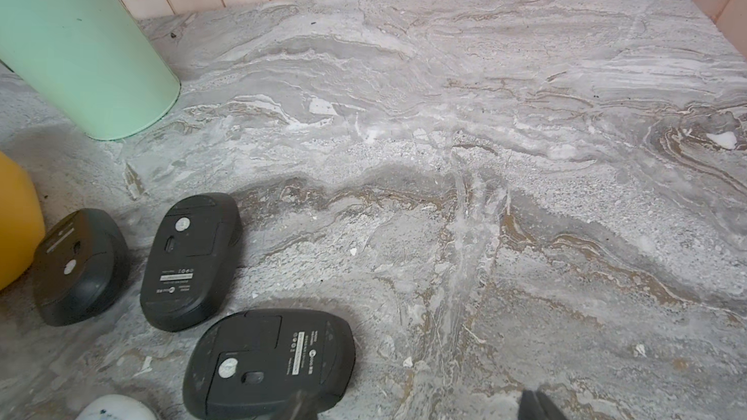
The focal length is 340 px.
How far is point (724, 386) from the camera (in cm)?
19.9
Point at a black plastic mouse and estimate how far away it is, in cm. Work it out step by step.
Position in the image: (196, 247)
Opposite edges: (150, 248), (234, 273)
Size in pixels = sqrt((234 - 150)^2 + (273 - 248)^2) = 88 px
Physical size: about 6.3 cm
Distance = focal length * physical size / size in pixels = 340 * 6.3 / 88 = 24.3 cm
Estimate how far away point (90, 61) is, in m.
0.306
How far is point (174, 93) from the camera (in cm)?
38.1
